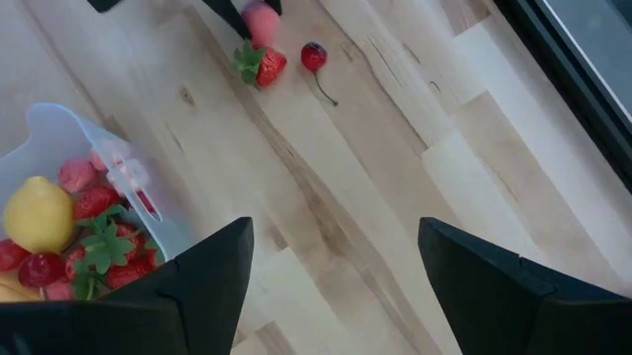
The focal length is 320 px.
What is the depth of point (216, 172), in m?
0.27
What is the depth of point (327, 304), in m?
0.27
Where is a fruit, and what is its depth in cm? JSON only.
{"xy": [38, 208], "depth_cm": 22.7}
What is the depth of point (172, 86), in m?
0.27
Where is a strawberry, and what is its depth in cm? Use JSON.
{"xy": [100, 196], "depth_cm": 23.6}
